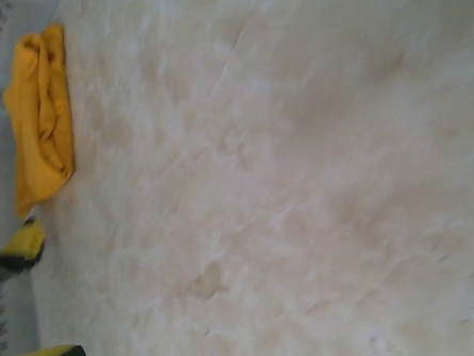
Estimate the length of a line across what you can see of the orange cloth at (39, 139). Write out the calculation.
True size: about 21.4 cm
Edges: (30, 34), (45, 199)
Size in the image = sqrt((45 - 30)^2 + (199 - 34)^2) = 166 px
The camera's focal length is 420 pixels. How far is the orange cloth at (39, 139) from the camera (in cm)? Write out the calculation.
Distance from the camera = focal length * true size / size in the image = 420 * 21.4 / 166 = 54.1 cm
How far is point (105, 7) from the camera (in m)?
0.465
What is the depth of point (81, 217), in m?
0.535
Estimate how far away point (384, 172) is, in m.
0.226
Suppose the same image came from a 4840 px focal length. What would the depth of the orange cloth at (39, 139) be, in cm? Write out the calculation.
Distance from the camera = focal length * true size / size in the image = 4840 * 21.4 / 166 = 624.0 cm
